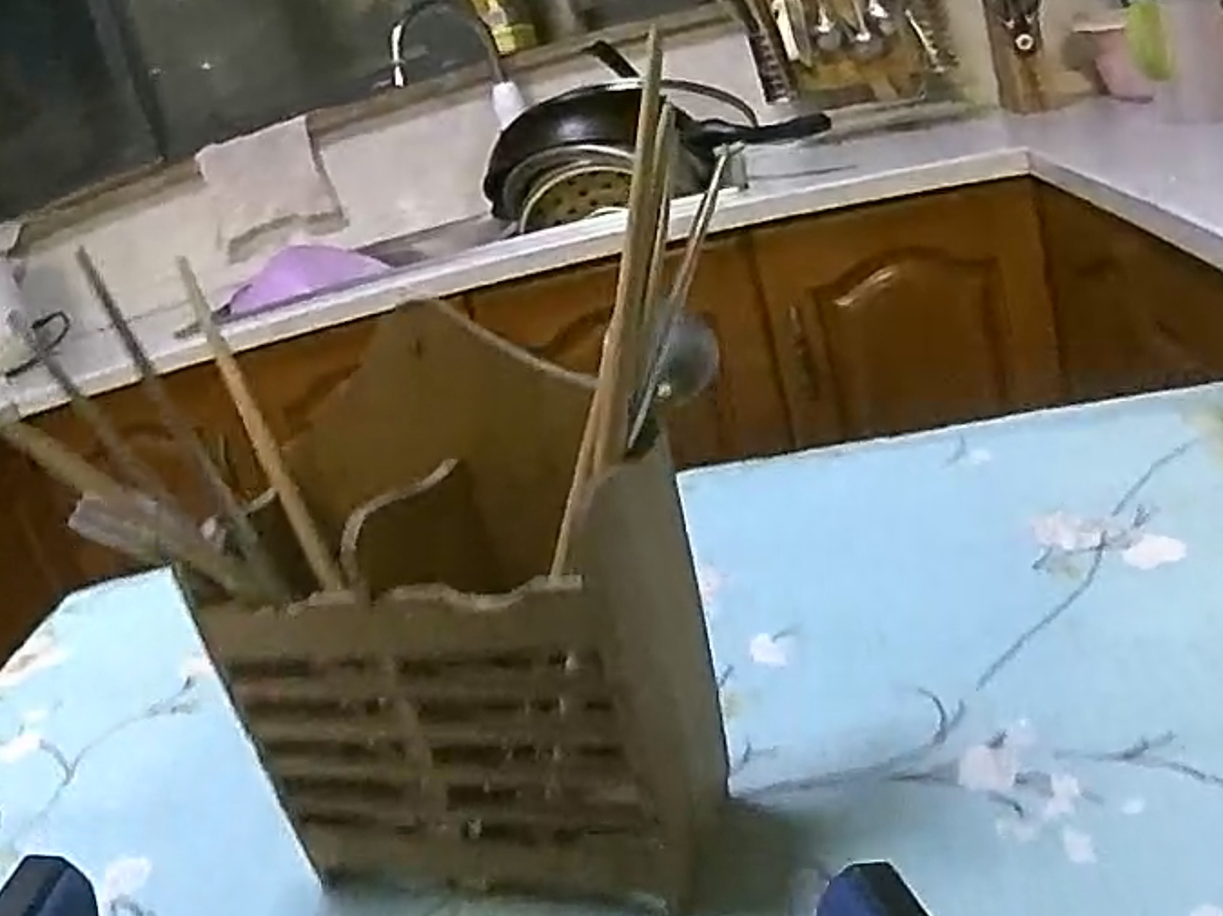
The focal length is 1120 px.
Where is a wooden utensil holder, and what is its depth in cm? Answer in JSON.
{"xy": [530, 739], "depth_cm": 31.8}
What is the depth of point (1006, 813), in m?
0.310
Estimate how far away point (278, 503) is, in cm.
38.5
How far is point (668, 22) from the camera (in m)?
1.596
